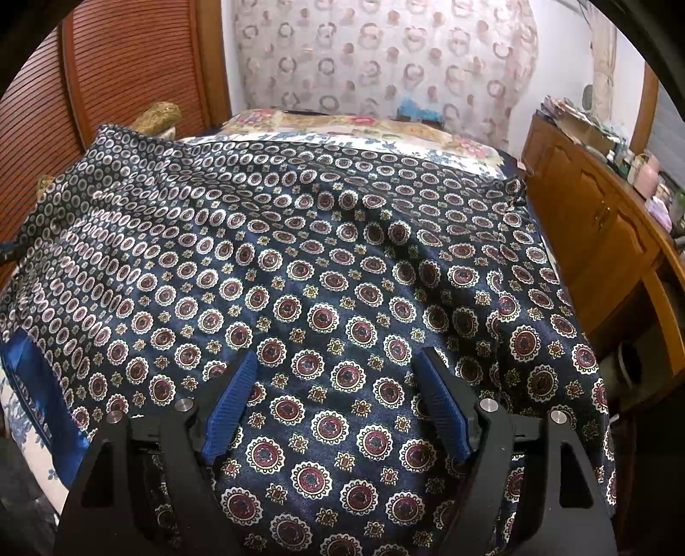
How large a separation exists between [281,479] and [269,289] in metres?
0.093

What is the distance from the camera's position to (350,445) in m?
0.090

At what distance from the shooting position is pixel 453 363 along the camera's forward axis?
0.114 metres

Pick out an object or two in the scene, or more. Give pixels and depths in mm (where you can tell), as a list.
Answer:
- wooden cabinet (600, 223)
- scarf (300, 265): 146 mm
- ring-patterned curtain (385, 60)

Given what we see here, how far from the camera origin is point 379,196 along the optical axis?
0.553 ft

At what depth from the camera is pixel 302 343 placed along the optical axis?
0.390ft

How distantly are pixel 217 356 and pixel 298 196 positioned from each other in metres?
0.129

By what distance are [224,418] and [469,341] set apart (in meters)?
0.108

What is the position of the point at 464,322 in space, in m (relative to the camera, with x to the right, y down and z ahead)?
(0.061, 0.019, 0.114)

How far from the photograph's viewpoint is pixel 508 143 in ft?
4.837

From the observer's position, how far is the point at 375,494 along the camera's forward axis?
3.01 inches

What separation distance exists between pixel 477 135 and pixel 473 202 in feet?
6.323

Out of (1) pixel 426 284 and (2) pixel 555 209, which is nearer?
(1) pixel 426 284

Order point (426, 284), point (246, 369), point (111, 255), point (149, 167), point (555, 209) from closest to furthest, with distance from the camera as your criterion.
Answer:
point (246, 369)
point (426, 284)
point (111, 255)
point (149, 167)
point (555, 209)

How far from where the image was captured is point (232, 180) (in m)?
0.218

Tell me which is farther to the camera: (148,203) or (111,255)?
(148,203)

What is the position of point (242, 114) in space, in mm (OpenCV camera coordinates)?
(-523, -945, 1194)

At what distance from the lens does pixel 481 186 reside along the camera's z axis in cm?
19.7
